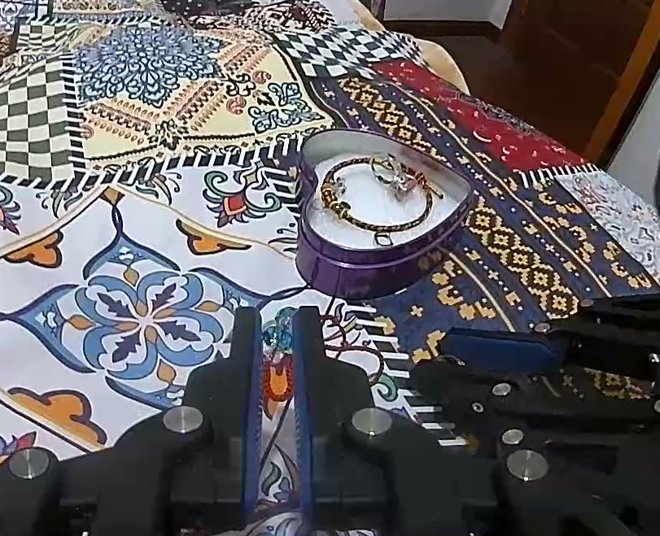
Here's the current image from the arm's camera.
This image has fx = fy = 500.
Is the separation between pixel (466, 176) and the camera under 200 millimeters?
No

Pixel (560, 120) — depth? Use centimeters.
181 centimeters

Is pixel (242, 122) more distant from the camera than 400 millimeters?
No

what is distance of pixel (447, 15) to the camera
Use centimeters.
195 centimeters

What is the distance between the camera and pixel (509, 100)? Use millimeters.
1760 millimeters

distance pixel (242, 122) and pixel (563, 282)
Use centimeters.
23 centimeters

